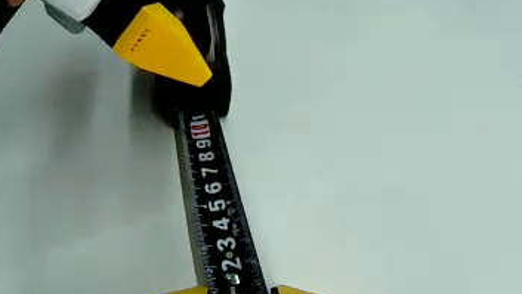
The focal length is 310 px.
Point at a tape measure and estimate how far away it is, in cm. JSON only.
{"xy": [225, 251], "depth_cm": 12.2}
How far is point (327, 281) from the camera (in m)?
0.132
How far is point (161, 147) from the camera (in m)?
0.187
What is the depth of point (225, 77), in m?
0.185
